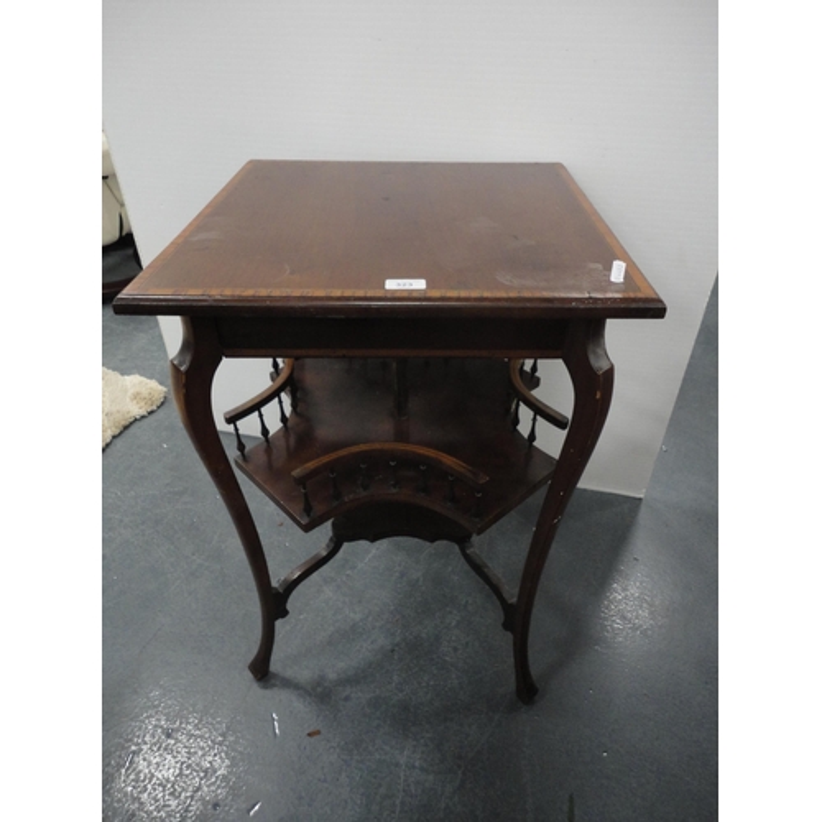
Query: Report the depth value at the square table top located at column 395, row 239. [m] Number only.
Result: 0.641
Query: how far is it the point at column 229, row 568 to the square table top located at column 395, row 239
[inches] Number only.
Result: 24.1
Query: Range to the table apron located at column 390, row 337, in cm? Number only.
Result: 59.7
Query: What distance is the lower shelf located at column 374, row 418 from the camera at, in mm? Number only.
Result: 854
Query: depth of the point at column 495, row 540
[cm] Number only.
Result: 108.6
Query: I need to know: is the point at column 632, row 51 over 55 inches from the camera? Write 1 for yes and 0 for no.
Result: 0
